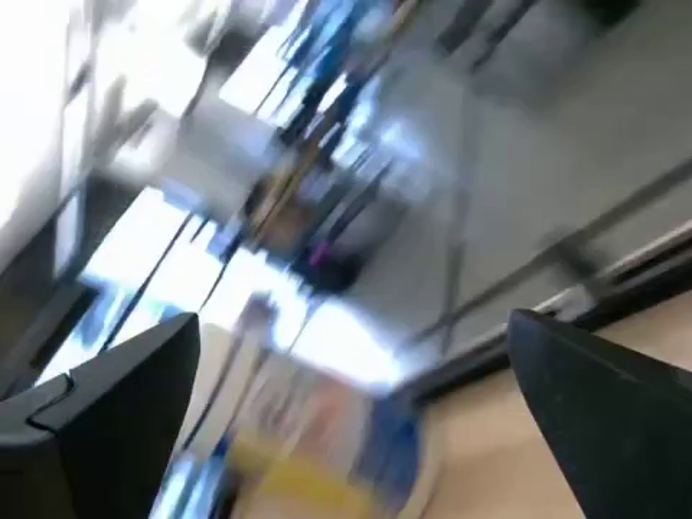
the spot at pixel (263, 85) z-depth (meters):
3.31
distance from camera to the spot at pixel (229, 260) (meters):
3.38
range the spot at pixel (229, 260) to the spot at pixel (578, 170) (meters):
2.42
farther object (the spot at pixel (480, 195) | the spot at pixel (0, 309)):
spot at pixel (0, 309)
